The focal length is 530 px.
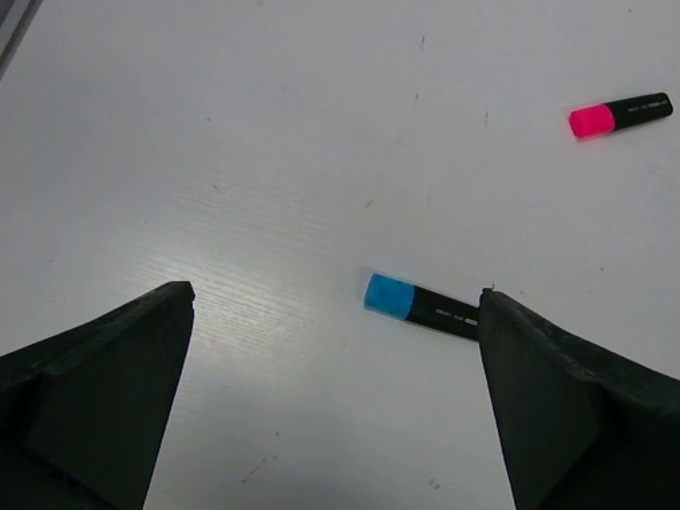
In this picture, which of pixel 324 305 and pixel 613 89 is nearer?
pixel 324 305

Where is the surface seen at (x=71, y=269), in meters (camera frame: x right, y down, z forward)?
(-0.185, 0.010, 0.366)

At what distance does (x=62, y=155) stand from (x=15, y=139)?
34 mm

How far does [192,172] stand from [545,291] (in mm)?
293

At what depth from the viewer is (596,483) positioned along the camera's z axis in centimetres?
7.7

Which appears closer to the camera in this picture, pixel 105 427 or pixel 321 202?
pixel 105 427

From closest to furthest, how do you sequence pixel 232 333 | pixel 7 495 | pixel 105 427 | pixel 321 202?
1. pixel 7 495
2. pixel 105 427
3. pixel 232 333
4. pixel 321 202

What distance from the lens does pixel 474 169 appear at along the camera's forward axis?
1.420ft

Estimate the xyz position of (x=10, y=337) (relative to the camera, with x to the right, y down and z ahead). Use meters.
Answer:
(-0.218, 0.055, 0.352)

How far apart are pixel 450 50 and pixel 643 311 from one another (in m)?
0.276

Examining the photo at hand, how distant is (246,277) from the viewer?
384 mm

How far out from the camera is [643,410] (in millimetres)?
65

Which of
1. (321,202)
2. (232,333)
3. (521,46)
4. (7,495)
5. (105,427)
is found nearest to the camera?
(7,495)

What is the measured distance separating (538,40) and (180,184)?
1.125ft

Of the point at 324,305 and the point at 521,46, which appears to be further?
the point at 521,46

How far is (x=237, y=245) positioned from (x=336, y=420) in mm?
145

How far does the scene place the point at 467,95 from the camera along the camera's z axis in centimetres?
44.6

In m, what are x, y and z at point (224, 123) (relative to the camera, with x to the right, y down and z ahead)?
(-0.089, -0.101, 0.405)

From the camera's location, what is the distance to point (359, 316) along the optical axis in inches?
15.44

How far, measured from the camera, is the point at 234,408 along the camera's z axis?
366mm

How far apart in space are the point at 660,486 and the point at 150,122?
400 millimetres

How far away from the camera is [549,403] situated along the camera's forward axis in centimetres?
9.5

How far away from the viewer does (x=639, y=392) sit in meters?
0.074
